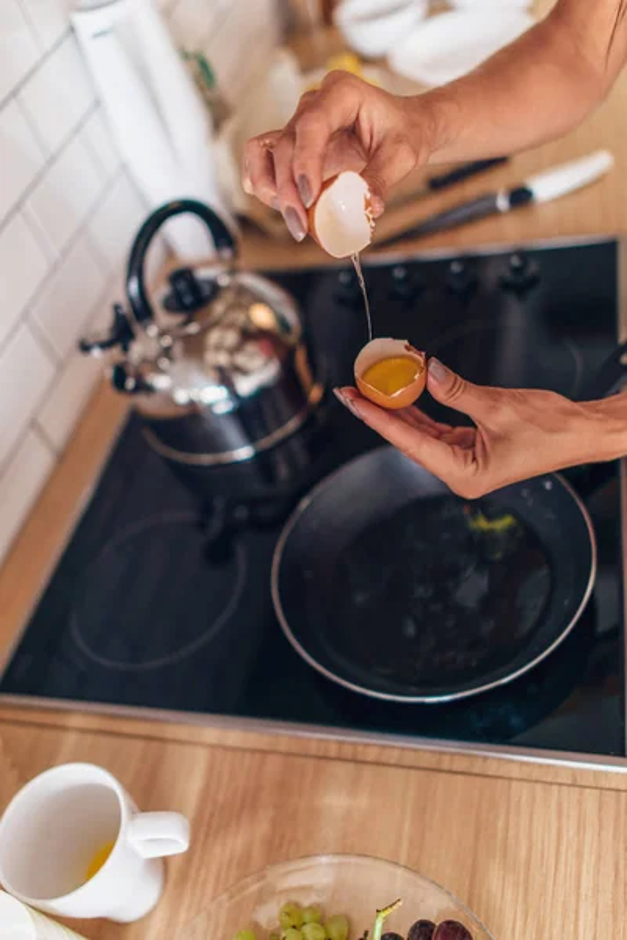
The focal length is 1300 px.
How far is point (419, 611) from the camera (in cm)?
97.8
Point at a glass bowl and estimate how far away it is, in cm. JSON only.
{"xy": [334, 896], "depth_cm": 81.9}
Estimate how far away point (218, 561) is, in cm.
106.9
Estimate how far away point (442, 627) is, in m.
0.96
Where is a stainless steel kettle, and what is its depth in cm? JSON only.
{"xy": [209, 356], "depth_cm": 107.6}
